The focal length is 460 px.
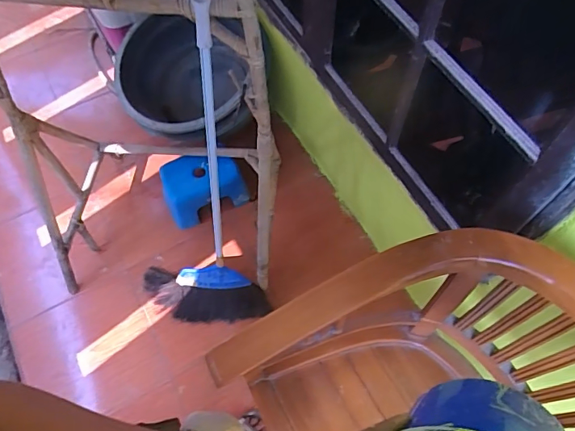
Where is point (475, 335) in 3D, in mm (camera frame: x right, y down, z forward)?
(372, 238, 914)

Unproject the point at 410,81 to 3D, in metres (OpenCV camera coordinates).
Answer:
(0.270, -0.293, 1.009)

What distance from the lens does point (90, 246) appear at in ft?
5.344

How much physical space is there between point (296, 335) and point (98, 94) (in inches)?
68.19

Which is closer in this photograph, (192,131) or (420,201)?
(420,201)

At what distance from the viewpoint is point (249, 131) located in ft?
5.196

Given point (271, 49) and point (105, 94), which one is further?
point (105, 94)

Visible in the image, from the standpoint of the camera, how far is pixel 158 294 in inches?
61.17

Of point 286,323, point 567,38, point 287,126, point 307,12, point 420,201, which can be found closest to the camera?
point 286,323

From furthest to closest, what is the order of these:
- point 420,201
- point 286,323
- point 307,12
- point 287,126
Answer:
point 287,126 → point 307,12 → point 420,201 → point 286,323

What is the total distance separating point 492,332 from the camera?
2.890 feet

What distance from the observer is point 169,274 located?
1563 millimetres

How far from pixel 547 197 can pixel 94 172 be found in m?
1.508

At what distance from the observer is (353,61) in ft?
5.761

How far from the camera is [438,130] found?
1.864 metres

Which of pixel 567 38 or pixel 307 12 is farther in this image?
pixel 567 38

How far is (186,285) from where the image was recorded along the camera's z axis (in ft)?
5.039

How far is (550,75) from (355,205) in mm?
837

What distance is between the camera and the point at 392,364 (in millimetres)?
1036

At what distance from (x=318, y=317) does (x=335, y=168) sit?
0.985m

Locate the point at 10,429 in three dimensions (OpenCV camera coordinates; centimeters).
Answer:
(-20.8, 16.1, 34.6)

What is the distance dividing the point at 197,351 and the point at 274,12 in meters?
1.147

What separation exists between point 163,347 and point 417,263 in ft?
3.416
